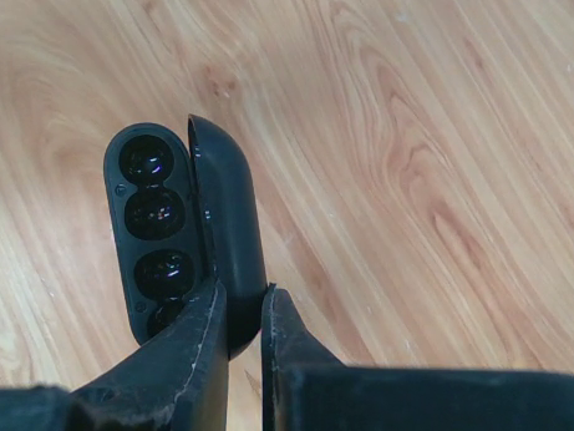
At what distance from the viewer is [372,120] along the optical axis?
0.363 m

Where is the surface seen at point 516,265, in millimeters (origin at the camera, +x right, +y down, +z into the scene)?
(151, 33, 356)

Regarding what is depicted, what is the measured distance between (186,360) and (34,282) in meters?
0.266

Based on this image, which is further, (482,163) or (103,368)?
(482,163)

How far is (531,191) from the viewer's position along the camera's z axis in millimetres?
367

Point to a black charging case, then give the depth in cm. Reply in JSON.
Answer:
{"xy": [168, 229], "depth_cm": 14.6}

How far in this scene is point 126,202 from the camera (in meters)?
0.145

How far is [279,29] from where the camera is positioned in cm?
36.7

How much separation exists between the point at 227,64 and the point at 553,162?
232 millimetres

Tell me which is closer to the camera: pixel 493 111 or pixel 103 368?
pixel 103 368

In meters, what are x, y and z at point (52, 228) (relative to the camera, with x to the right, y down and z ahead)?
(-0.145, 0.008, 0.325)

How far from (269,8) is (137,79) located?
10.3cm

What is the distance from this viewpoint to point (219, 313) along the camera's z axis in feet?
0.396

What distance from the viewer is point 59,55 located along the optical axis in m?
0.345

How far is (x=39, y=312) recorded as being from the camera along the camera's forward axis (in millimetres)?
315

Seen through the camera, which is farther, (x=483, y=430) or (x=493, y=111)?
(x=493, y=111)

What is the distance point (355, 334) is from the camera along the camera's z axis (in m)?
0.335

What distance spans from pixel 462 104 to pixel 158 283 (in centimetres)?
29.1
